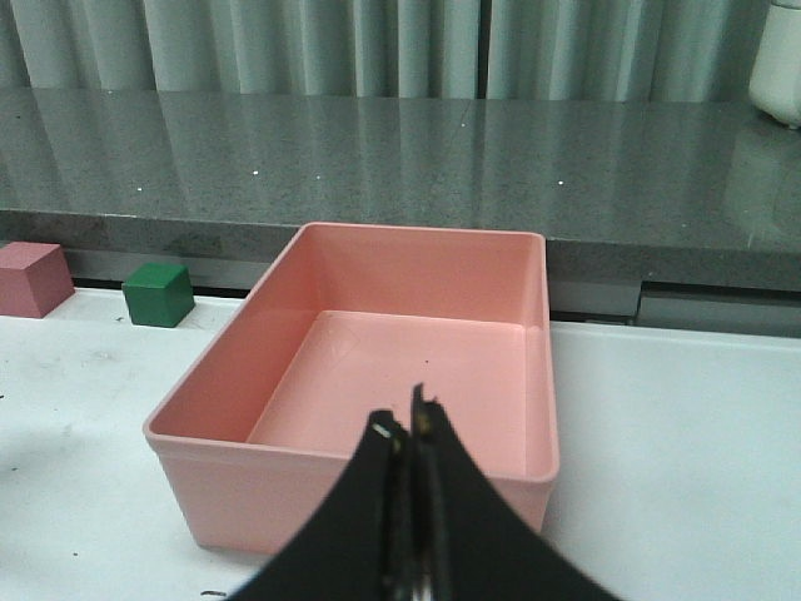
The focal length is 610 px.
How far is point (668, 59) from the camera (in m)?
1.10
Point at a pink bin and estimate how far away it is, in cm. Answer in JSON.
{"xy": [366, 312], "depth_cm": 65.2}
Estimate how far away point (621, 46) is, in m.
1.09
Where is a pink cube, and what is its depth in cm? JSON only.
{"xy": [34, 272], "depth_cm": 65.4}
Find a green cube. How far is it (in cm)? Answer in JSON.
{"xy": [159, 299], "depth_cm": 63.0}
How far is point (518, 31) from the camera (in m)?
1.11
